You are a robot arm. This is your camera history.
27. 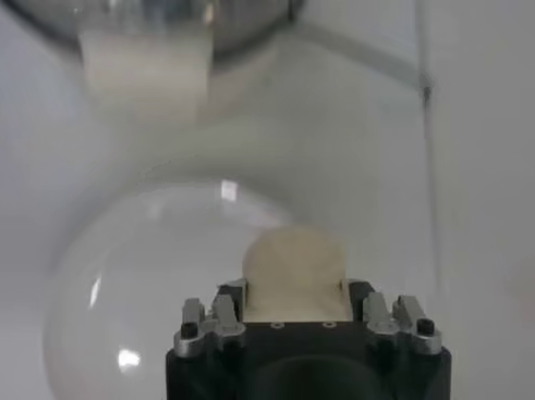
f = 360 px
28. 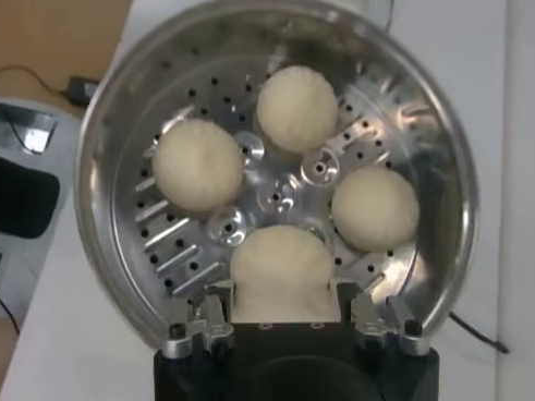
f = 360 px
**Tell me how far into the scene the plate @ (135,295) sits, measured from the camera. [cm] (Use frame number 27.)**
41.1

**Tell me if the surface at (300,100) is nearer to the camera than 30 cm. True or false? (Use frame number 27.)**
false

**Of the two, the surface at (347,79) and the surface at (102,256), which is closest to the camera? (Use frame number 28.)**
surface at (102,256)

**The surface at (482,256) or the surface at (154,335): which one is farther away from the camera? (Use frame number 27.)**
surface at (482,256)

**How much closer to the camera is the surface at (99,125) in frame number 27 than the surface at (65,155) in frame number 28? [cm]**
58.0

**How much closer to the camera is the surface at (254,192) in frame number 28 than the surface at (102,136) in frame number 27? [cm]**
10.3

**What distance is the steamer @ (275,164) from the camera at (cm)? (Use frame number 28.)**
33.9

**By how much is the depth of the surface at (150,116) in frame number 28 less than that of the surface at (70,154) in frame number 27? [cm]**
9.8

